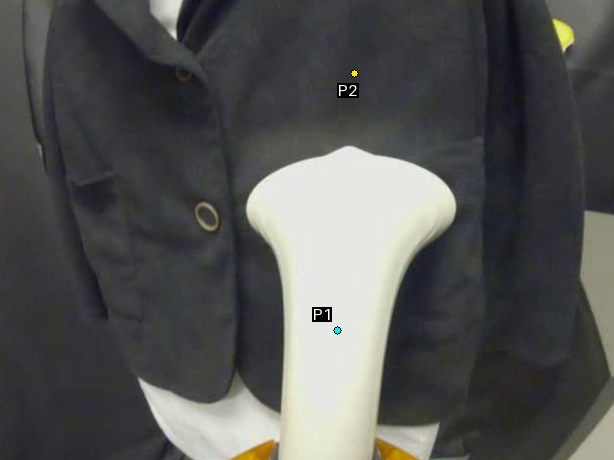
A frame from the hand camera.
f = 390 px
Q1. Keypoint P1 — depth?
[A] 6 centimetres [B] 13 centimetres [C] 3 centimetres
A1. [B]

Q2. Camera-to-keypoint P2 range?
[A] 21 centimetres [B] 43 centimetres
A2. [A]

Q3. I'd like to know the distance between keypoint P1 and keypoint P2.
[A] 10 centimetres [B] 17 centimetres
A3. [B]

